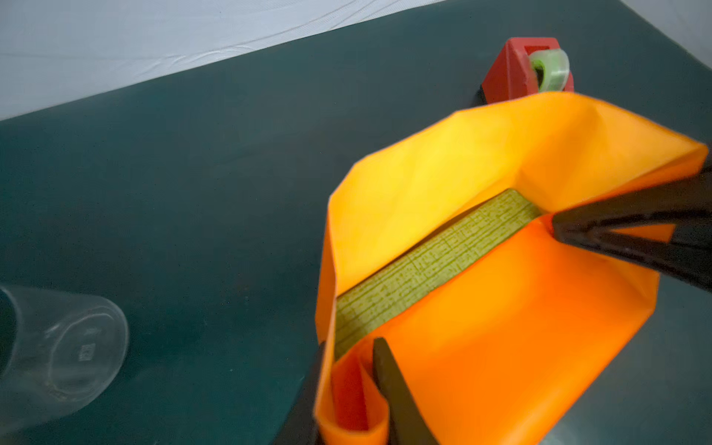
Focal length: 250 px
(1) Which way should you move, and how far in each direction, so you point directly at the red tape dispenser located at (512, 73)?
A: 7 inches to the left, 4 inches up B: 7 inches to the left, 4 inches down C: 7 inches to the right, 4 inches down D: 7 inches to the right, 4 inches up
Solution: D
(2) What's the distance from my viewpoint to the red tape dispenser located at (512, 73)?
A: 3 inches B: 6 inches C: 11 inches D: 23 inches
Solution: C
